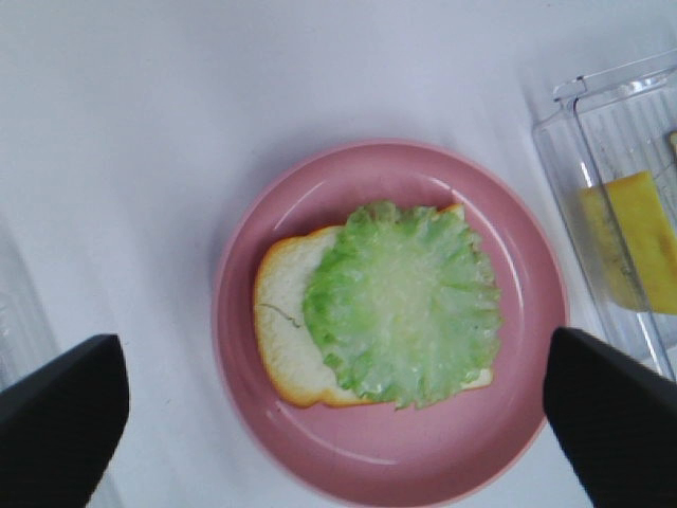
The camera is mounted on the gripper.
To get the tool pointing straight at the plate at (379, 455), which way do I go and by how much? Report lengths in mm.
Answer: The offset is 27 millimeters right and 158 millimeters down.
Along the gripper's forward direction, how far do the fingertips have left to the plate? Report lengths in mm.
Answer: Still 137 millimeters.
